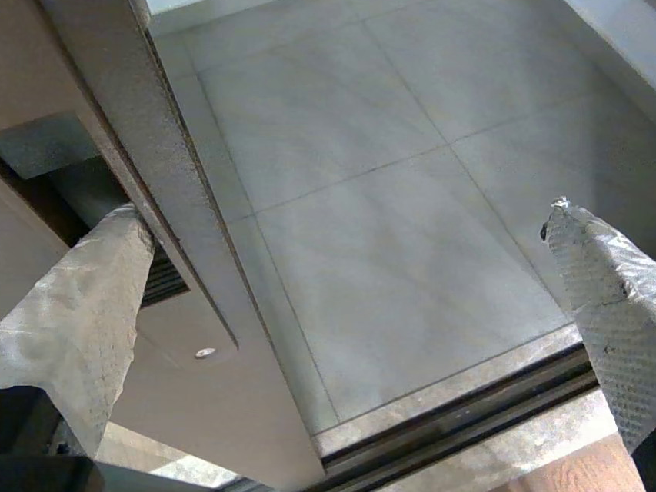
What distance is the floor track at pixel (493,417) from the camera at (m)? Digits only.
1.16
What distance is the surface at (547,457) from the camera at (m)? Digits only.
1.12
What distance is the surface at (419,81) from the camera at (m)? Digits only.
1.64
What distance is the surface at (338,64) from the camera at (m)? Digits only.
1.67
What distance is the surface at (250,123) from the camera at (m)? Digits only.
1.57
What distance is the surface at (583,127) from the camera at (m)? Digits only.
1.55
